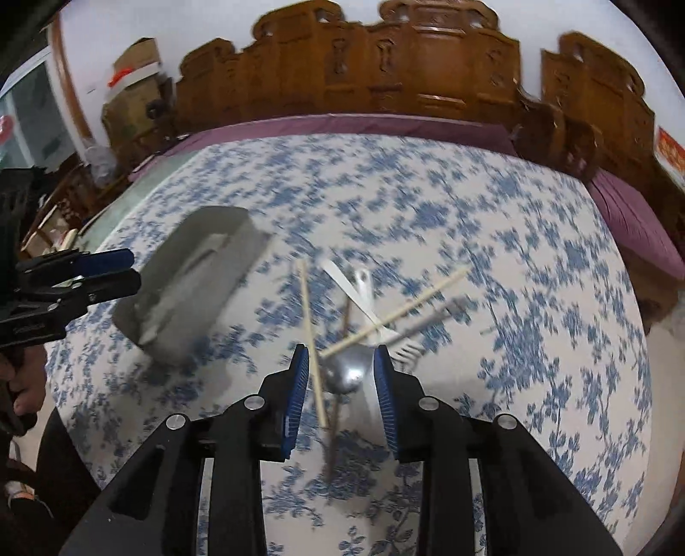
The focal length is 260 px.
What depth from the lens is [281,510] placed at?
0.496 ft

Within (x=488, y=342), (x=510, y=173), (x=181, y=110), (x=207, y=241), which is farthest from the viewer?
(x=181, y=110)

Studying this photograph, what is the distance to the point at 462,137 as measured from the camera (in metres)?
0.754

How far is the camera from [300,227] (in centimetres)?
35.0

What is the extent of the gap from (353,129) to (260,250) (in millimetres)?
788

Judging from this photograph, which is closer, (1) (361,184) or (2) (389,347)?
(2) (389,347)

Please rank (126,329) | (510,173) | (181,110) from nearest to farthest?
(126,329) < (510,173) < (181,110)

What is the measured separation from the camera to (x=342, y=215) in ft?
1.163

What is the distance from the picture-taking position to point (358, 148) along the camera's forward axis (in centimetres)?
49.6

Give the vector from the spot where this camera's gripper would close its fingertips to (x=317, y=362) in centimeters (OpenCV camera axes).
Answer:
(-2.2, 3.0, 10.2)

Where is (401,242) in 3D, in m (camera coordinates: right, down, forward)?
(0.073, -0.056, 0.309)

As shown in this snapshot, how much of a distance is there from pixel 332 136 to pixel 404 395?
24.43 inches

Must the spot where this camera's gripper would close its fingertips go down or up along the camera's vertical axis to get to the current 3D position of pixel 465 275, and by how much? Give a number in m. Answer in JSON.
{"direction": "up", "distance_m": 0.051}

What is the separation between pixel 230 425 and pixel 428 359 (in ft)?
0.617

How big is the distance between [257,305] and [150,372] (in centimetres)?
15.9

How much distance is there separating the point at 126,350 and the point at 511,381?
0.449 m

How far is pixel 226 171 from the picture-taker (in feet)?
1.730

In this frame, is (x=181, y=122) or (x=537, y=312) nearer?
(x=537, y=312)

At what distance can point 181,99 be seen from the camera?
4.141ft

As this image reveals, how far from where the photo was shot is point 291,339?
249 mm

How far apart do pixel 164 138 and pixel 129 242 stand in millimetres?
1560

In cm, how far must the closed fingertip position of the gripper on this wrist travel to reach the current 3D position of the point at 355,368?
10.1

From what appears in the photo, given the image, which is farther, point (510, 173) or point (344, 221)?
point (510, 173)

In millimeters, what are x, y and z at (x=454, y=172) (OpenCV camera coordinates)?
(199, -204, 402)

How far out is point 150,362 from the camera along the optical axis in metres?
0.247

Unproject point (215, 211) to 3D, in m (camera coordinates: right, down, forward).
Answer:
(-0.179, -0.110, 0.333)

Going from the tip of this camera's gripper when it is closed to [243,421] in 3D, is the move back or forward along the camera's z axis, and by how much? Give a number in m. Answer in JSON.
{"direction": "back", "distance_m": 0.058}
